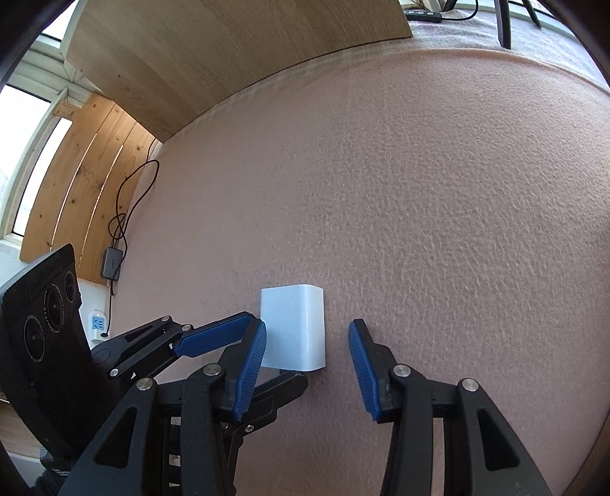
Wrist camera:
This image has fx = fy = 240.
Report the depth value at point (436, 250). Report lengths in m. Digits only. 0.111
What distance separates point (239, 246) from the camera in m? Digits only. 0.187
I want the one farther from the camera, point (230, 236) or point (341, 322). point (230, 236)
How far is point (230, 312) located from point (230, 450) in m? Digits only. 0.116
